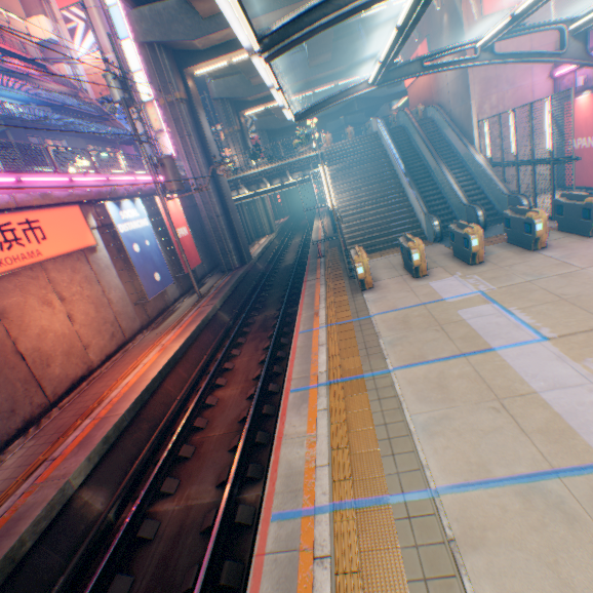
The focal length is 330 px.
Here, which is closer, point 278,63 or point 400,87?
point 278,63

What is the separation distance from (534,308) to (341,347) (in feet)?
15.9

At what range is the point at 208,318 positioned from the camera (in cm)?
1517

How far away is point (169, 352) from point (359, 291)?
7.29 meters

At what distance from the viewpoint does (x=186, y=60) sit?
1964cm

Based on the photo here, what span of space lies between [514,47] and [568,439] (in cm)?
2074

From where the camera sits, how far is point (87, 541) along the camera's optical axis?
6597mm

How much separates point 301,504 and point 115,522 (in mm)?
5106

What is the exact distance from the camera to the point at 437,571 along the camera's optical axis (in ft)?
12.0

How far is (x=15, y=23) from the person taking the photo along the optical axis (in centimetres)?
3578

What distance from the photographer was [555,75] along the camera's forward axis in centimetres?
1638

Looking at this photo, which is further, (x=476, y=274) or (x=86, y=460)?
(x=476, y=274)

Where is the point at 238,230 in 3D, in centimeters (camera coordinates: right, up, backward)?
(-406, 467, -2317)

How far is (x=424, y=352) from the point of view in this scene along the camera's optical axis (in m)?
7.51

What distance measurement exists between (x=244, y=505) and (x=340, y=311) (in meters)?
6.36

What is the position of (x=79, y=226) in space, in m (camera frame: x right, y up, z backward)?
(-8.07, 2.62, -12.38)

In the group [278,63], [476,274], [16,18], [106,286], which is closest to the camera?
[476,274]

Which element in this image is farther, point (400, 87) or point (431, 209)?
point (400, 87)

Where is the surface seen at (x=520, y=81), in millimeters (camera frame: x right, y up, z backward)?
(12060, 11547, -17189)

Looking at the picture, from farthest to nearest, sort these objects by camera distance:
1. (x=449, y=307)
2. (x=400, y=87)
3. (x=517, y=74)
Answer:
(x=400, y=87)
(x=517, y=74)
(x=449, y=307)

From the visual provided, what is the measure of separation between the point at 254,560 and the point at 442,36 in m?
25.6

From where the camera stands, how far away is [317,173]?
2591 centimetres

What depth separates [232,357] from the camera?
13.0m
